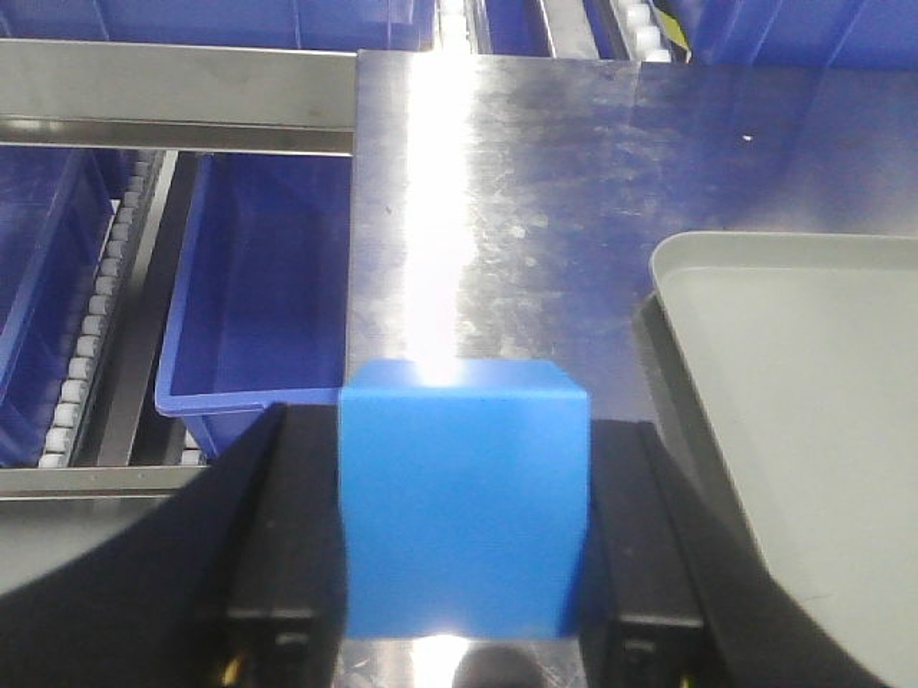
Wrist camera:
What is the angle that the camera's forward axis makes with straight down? 42°.
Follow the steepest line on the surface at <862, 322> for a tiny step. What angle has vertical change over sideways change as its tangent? 0°.
